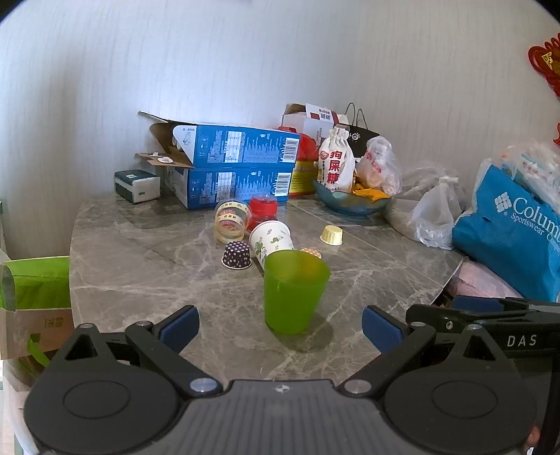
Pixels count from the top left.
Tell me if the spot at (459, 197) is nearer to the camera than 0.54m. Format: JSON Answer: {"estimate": false}
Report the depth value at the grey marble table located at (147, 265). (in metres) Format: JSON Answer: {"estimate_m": 0.383}
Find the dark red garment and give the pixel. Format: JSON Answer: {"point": null}
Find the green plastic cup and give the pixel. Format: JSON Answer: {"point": [294, 290]}
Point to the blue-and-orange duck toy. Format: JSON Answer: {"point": null}
